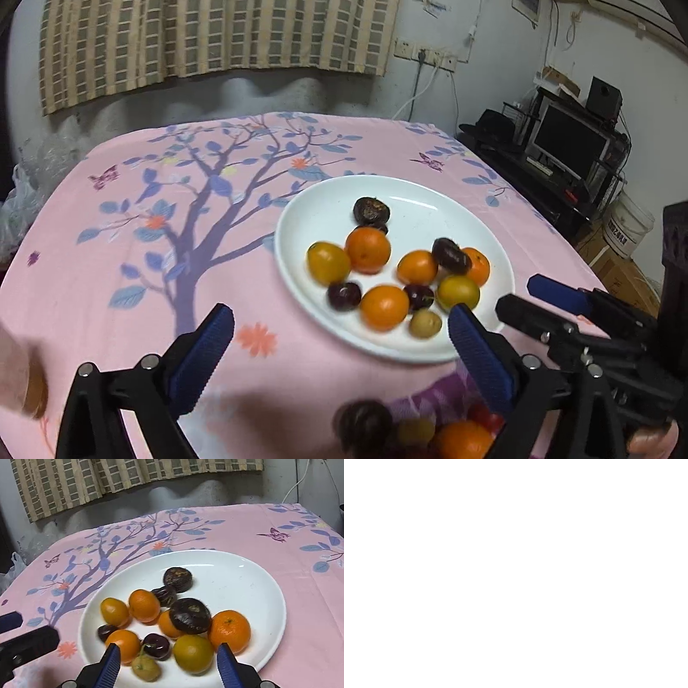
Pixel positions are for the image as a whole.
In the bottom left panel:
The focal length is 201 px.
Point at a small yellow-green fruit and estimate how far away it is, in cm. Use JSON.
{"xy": [146, 668], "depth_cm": 18.3}
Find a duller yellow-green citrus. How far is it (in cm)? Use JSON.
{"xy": [193, 653], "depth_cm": 17.3}
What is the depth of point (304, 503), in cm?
83.0
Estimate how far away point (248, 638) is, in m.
0.18
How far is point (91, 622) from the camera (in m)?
0.25
